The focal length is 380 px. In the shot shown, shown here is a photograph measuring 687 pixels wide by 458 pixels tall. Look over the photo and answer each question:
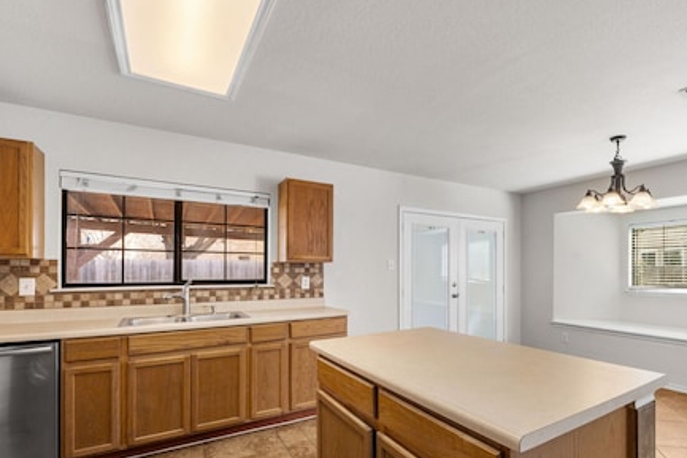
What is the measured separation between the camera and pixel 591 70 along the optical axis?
2019 mm

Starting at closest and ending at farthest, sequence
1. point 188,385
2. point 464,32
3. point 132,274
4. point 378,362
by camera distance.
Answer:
point 378,362, point 464,32, point 188,385, point 132,274

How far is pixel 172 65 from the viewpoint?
2.54 metres

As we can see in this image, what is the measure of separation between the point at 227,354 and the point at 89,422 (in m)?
0.87

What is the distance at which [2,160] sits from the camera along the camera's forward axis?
2.82 metres

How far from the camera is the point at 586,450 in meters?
0.93

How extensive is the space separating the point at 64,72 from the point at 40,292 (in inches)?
60.2

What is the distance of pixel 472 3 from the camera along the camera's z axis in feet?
5.35

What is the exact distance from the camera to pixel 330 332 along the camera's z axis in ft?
11.0

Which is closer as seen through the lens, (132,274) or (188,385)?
(188,385)

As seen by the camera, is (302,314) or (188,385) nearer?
(188,385)

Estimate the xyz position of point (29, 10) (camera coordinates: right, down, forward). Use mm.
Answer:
(-1313, -921, 2018)

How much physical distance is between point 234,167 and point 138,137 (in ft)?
2.35

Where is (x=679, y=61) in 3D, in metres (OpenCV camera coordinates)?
(1.78, -0.89, 1.84)

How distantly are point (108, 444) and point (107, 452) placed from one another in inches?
2.3

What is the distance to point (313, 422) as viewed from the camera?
3182 mm

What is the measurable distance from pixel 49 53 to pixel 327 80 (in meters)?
1.41

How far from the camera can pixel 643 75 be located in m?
2.01

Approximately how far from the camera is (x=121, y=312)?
10.7 feet

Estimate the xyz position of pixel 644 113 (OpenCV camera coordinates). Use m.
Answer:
(2.13, -0.82, 2.47)

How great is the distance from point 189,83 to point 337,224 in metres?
1.89

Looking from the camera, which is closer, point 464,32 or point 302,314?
point 464,32

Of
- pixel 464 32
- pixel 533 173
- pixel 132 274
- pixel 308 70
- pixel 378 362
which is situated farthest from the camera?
pixel 533 173
